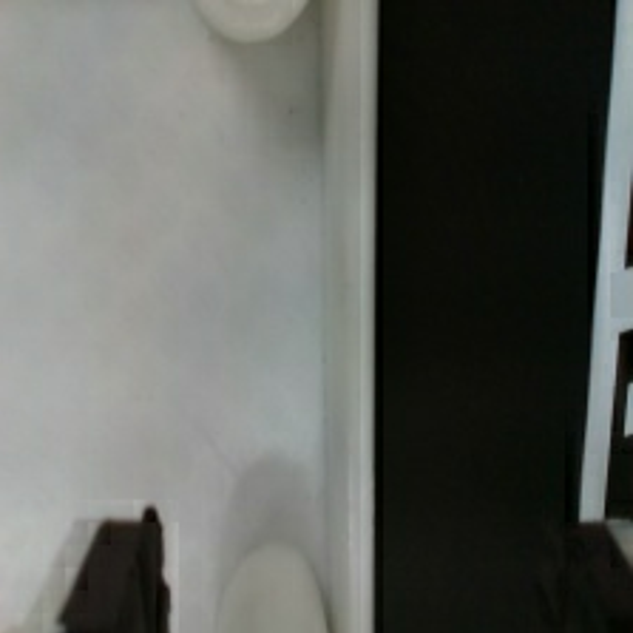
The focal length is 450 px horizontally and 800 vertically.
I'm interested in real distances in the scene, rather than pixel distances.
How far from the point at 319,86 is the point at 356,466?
56 mm

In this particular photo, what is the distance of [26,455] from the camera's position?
0.384 feet

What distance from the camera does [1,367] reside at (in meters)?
0.112

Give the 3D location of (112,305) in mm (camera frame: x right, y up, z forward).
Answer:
(-52, 2, 115)

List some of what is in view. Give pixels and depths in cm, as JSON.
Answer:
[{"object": "panel", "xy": [168, 313], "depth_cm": 11.9}]

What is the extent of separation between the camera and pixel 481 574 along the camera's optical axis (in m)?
0.159

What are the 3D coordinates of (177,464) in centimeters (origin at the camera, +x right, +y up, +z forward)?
(-3.9, -2.3, 12.6)

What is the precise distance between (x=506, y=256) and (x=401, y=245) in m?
0.035

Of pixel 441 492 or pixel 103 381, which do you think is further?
pixel 441 492

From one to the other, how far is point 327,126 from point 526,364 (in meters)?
0.082

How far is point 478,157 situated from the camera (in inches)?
5.17

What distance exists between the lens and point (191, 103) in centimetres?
11.1

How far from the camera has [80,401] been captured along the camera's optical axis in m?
0.118

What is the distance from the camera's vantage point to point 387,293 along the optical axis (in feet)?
0.436

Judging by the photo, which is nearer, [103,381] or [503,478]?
[103,381]

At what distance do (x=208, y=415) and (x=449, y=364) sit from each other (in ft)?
0.244

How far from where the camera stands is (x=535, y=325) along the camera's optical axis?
0.478ft

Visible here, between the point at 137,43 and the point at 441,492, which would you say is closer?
the point at 137,43
